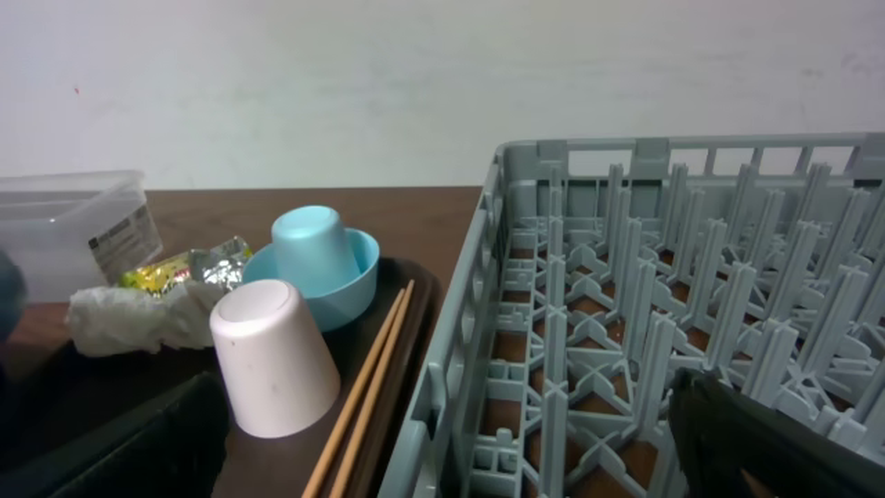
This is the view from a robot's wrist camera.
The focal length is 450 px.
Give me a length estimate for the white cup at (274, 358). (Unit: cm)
I'd say 9.9 cm.
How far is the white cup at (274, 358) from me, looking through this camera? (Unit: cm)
That's 26.5 cm.
